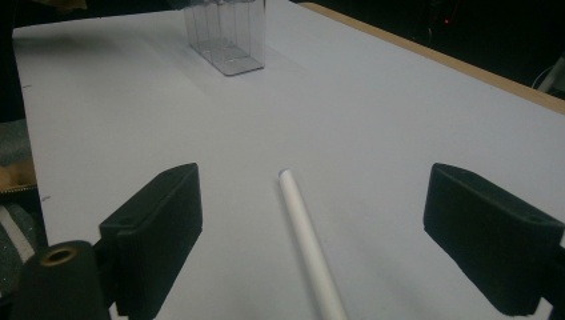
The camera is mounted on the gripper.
[INFO] the stick seen at <309, 246> distance from lens: 18.7 cm
[INFO] front-most of the surface at <376, 284>, the surface at <168, 275>: the surface at <168, 275>
[INFO] nearest to cam (the surface at <105, 123>|the surface at <221, 180>): the surface at <221, 180>
